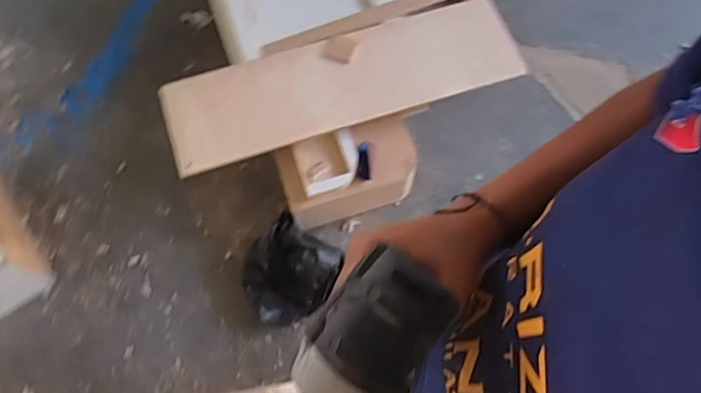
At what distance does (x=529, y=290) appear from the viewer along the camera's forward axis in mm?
304

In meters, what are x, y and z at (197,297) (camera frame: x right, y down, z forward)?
(-0.402, 0.265, 1.432)

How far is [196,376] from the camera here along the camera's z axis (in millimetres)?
1371

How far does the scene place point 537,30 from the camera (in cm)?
193.9

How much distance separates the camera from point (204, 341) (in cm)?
140.0

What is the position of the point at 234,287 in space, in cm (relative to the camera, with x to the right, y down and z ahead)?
(-31.0, 24.3, 145.5)

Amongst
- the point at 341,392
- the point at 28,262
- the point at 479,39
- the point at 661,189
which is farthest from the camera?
the point at 479,39

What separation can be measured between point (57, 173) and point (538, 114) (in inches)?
54.83

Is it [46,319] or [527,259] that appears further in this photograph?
[46,319]

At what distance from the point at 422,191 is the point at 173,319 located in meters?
0.76

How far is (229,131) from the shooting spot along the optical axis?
143.3 cm

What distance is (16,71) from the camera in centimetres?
168.0

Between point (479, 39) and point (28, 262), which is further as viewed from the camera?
point (479, 39)

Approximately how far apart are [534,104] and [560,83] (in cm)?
14.3

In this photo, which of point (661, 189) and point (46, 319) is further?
point (46, 319)

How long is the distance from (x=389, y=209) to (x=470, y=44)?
1.682 feet

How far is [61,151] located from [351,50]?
86.7cm

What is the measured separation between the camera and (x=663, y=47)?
1901mm

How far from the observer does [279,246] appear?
1362 millimetres

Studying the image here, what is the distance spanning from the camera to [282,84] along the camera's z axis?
145.9cm

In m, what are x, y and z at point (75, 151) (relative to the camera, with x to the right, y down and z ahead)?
(-0.780, -0.129, 1.552)

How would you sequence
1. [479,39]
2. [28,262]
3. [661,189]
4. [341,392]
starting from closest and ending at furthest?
[661,189] < [341,392] < [28,262] < [479,39]

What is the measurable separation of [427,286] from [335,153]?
109.9 centimetres
